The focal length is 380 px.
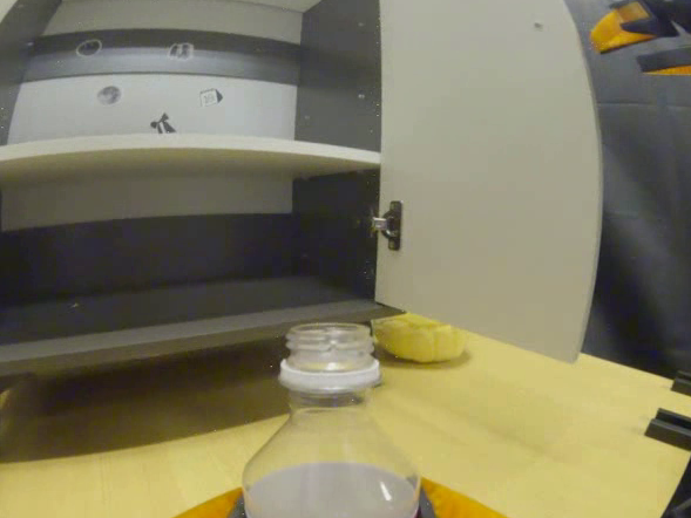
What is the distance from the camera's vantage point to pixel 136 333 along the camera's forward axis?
0.334 m

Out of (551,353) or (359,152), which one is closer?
(551,353)

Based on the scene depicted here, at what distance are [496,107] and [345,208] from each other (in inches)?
10.62

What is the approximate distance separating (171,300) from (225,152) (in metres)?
0.241

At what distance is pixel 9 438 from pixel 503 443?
603mm

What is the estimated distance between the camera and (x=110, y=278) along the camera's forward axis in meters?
0.505

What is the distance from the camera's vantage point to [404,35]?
40.5cm

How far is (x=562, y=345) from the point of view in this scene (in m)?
0.282

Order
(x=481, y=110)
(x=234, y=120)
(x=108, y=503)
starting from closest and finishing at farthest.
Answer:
(x=108, y=503), (x=481, y=110), (x=234, y=120)

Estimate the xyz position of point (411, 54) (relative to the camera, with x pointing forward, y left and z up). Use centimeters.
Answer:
(40.2, -8.6, 29.4)

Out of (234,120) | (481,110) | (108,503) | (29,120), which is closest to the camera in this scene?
(108,503)

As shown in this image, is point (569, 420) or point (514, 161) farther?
point (569, 420)

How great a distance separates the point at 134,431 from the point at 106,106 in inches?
21.88

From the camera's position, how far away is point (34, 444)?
27.1 centimetres

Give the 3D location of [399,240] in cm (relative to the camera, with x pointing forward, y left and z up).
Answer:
(43.6, -6.3, 2.5)

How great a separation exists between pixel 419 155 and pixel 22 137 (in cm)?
58.7

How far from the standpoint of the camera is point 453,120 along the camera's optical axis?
0.365m

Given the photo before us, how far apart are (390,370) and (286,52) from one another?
0.696 m

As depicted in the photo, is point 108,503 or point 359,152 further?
point 359,152

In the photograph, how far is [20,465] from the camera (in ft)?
0.744

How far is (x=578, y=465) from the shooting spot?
0.293 m

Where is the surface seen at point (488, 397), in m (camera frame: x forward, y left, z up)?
(0.462, -0.204, -0.212)

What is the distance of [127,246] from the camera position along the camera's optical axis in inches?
20.33
